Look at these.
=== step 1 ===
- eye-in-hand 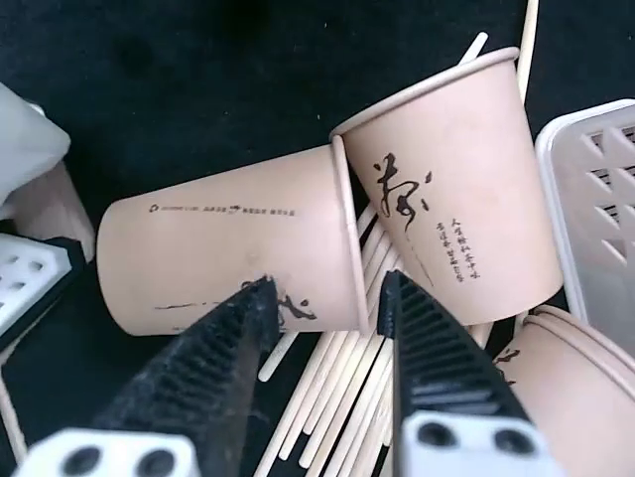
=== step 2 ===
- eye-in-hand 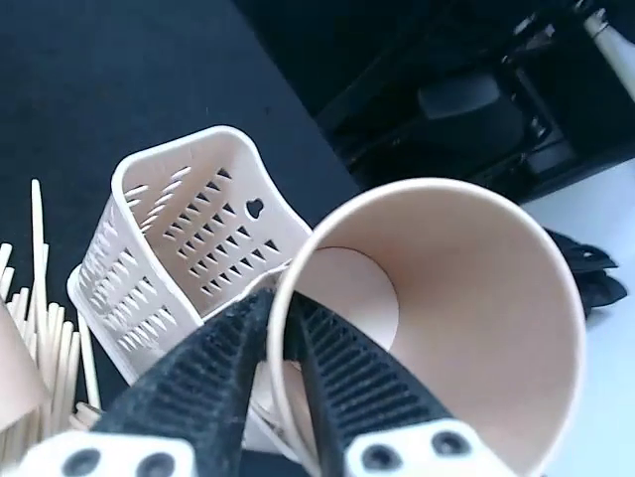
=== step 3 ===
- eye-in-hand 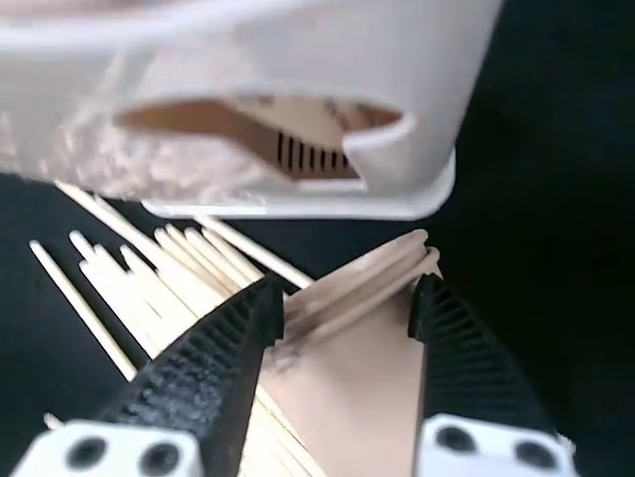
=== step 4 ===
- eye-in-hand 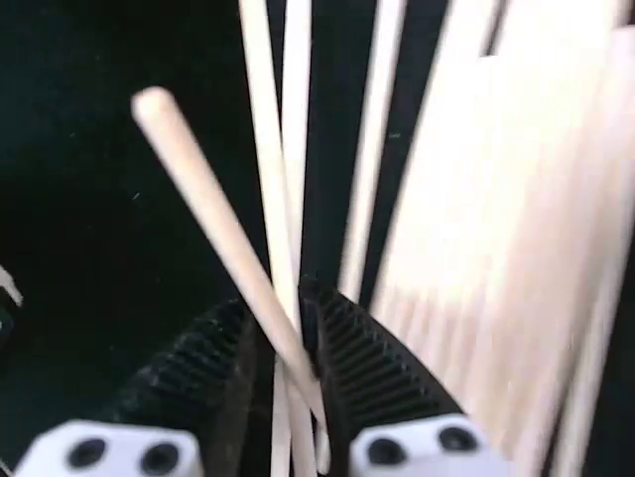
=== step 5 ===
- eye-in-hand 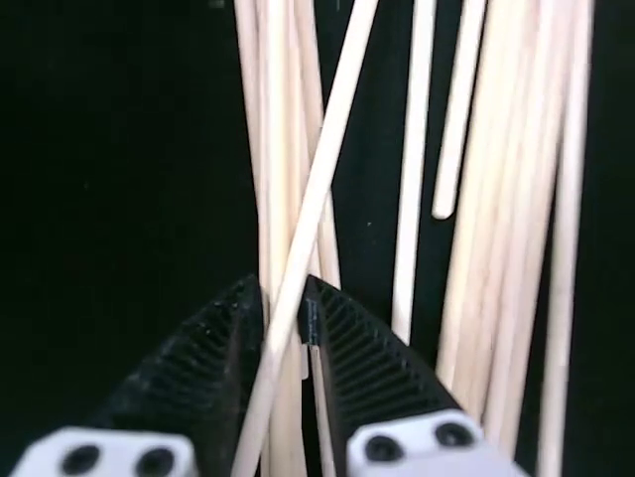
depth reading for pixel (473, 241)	14.2 cm.
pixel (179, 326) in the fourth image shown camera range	15.9 cm.
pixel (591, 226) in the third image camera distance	17.7 cm.
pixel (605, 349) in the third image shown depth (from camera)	17.5 cm.
